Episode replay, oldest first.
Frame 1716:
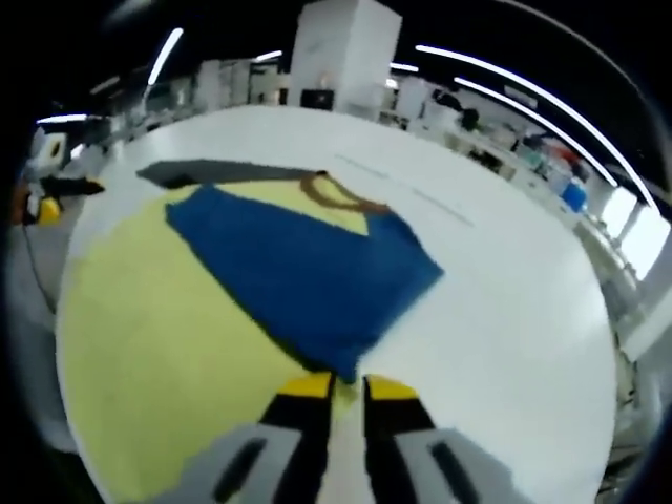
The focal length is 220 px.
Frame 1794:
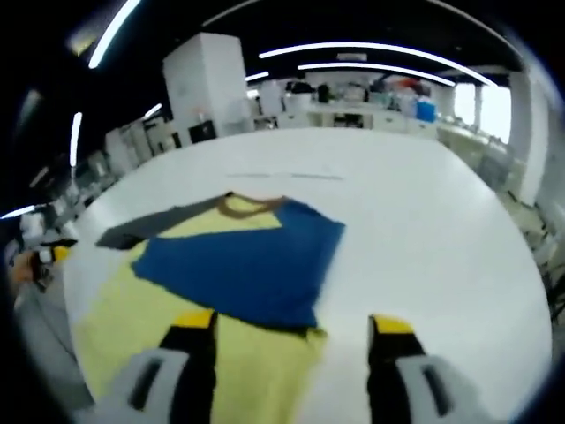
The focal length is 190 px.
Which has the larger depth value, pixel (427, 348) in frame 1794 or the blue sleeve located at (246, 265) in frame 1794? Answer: That would be the blue sleeve located at (246, 265) in frame 1794.
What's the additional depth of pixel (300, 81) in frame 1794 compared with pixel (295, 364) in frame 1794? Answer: Something like 129.8 inches.
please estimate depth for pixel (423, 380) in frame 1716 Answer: Estimated at 5.4 inches.
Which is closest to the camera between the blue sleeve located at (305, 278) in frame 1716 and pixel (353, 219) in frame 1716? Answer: The blue sleeve located at (305, 278) in frame 1716 is closer.
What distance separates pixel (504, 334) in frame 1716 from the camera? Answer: Depth: 6.7 inches.
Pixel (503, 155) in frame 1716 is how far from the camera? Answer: Pixel (503, 155) in frame 1716 sits about 65.6 inches away.
